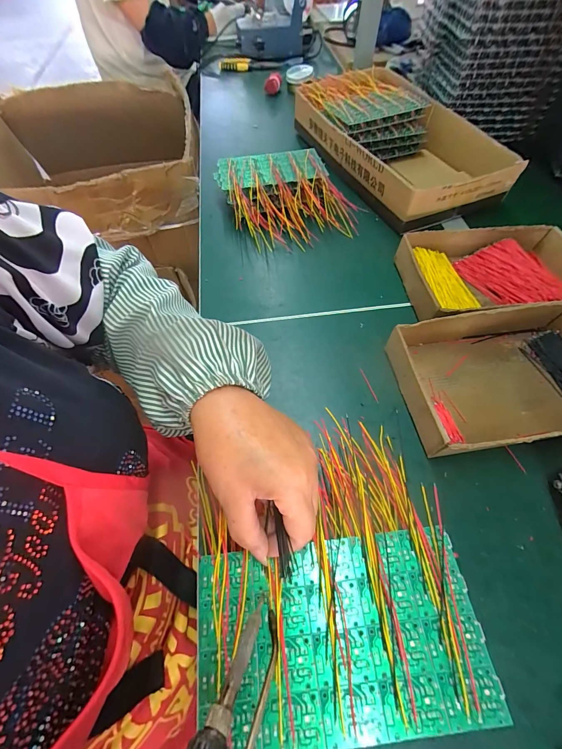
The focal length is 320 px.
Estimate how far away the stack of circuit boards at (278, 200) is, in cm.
53.8
